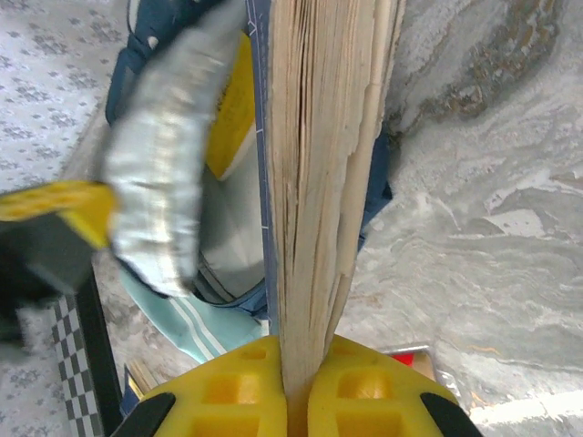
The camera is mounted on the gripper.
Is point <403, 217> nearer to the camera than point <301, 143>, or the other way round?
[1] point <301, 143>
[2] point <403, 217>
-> 1
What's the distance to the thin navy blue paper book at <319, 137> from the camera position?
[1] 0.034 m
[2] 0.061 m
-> 2
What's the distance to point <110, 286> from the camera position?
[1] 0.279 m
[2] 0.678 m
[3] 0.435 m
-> 2
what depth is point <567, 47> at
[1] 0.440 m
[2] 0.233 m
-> 2
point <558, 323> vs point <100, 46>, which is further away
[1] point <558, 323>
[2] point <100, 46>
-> 2
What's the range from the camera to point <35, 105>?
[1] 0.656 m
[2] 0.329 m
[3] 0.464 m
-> 1
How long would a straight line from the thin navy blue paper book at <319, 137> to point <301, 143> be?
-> 0.003 m
